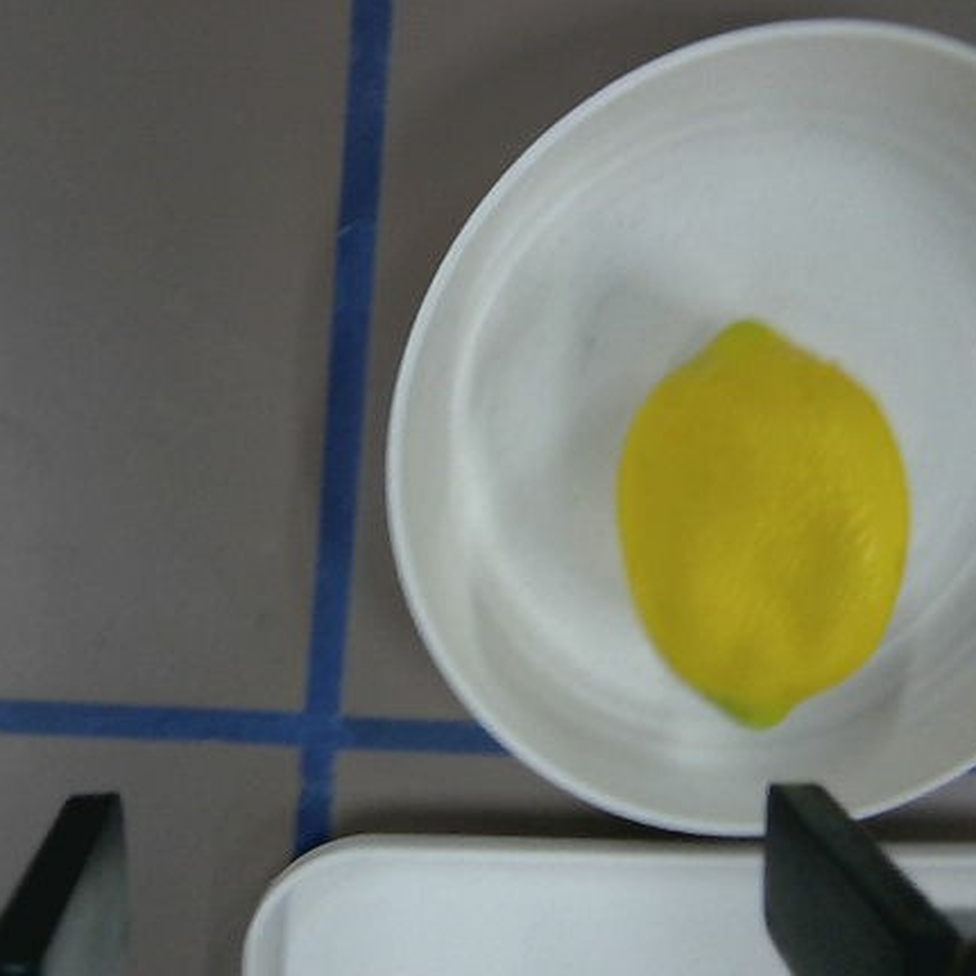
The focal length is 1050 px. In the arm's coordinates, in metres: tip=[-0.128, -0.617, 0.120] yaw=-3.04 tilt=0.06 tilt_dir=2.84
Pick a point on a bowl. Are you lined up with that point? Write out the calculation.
Bowl: pixel (861, 184)
Going straight down, the gripper lands at: (377, 584)
Offset right in the image ≈ 0.122 m
Offset up in the image ≈ 0.102 m
Image right, in the arm's axes = (cos(yaw), sin(yaw)) = (cos(-3.04), sin(-3.04)) = (-0.995, -0.101)
Image up, in the arm's axes = (-sin(yaw), cos(yaw)) = (0.101, -0.995)
Move = offset right × image right + offset up × image up = 0.122 × (-0.995, -0.101) + 0.102 × (0.101, -0.995) = (-0.111, -0.114) m
Target = tip + move = (-0.128, -0.617) + (-0.111, -0.114) = (-0.239, -0.731) m
Length of the move = √((-0.111)² + (-0.114)²) = 0.159 m
Lined up (within 0.02 m)? 0.159 ≥ 0.02, so no
